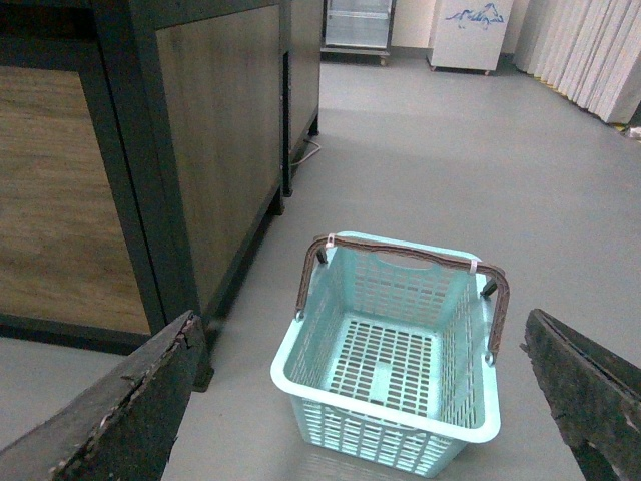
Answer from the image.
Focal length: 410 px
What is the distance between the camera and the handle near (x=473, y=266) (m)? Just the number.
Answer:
0.583
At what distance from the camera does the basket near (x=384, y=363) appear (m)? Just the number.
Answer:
0.792
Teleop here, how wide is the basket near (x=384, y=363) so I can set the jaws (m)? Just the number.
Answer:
0.289
